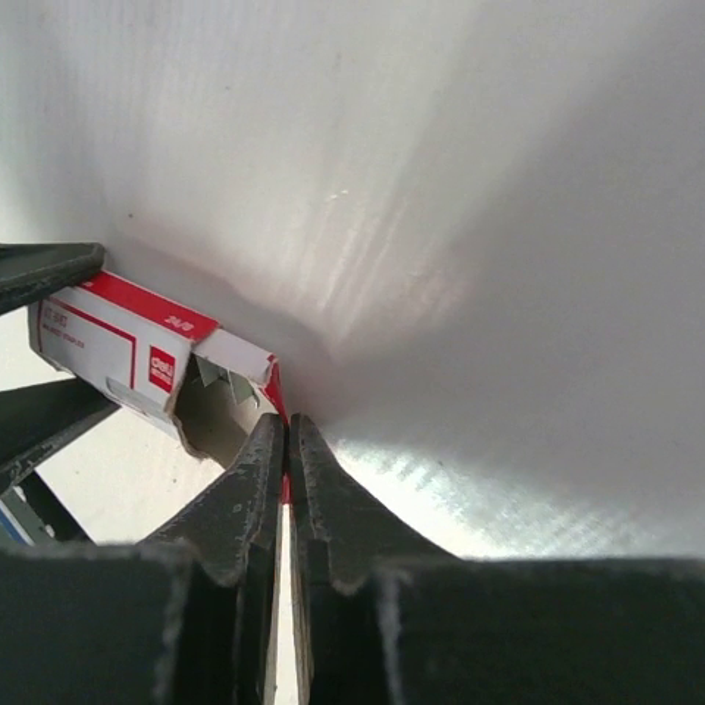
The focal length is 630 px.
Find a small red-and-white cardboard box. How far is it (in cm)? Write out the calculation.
Pixel: (152, 351)
Edge pixels: (131, 407), (189, 308)
Apparent span = sqrt((189 - 131)^2 + (407 - 308)^2) = 115 px
True span: about 3.1 cm
Depth = focal length * true span / apparent span = 630 * 3.1 / 115 = 17.0 cm
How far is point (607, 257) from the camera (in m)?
0.090
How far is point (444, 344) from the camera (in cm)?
11.6
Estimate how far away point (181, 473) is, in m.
0.212
